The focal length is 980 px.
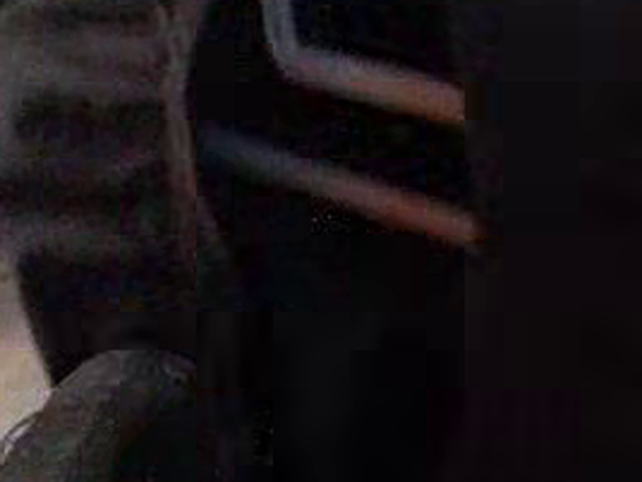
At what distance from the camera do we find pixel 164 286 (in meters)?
0.288

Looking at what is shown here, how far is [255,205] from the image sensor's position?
0.283 m

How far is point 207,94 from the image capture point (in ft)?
0.918

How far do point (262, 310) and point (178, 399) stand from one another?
193mm

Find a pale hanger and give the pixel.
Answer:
[341, 37]

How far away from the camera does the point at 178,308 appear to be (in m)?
0.287

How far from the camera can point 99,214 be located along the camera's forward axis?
292 millimetres

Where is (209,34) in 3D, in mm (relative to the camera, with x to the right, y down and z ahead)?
(-29, -55, 275)

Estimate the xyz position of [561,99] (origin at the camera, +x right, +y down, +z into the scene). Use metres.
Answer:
(0.052, -0.030, 0.208)

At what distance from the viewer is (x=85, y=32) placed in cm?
30.3

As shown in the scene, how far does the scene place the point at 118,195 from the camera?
29.1 cm

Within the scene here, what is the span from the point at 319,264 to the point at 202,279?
0.111 feet

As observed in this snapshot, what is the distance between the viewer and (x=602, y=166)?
203 millimetres
